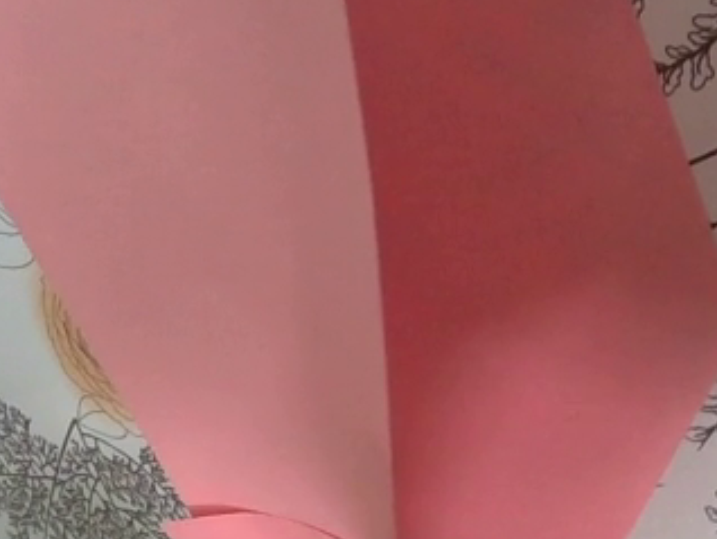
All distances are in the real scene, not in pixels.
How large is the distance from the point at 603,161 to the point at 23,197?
0.378 ft

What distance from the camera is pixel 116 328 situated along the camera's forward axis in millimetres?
172

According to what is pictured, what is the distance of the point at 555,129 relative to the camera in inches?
4.29

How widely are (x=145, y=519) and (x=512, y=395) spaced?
0.349 ft

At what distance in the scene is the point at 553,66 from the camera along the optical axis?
0.11 metres

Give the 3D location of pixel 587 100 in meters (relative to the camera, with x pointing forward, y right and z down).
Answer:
(0.106, 0.028, -0.020)

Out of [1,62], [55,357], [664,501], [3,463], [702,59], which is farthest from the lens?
[3,463]

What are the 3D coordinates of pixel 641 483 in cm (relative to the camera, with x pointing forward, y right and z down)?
(12.2, 4.0, 3.0)

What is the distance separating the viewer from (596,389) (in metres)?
0.12

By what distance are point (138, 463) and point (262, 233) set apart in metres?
0.07

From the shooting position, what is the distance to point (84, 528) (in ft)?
0.69

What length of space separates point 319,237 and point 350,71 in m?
0.03

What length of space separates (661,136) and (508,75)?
2.0 centimetres

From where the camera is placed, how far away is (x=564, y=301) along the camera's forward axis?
0.379ft

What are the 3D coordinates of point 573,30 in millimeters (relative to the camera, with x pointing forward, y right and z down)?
(104, 26, -28)

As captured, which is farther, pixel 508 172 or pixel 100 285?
pixel 100 285

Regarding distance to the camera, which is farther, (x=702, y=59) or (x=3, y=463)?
(x=3, y=463)

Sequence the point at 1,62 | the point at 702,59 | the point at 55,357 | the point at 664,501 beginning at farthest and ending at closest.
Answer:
the point at 55,357 > the point at 1,62 > the point at 664,501 > the point at 702,59

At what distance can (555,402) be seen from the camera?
0.399ft

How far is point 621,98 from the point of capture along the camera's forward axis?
104 mm

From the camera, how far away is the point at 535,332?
4.69 inches

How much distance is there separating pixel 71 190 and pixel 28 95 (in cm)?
1.8
